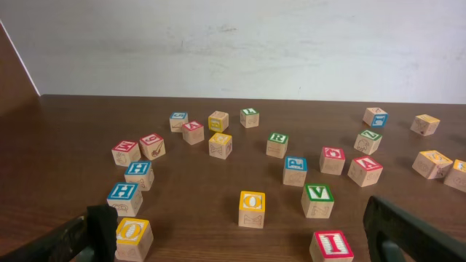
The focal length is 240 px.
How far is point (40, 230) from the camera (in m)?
0.283
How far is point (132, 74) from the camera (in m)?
0.614
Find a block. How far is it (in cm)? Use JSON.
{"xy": [251, 217], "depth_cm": 28.0}
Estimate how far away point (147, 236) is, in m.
0.254
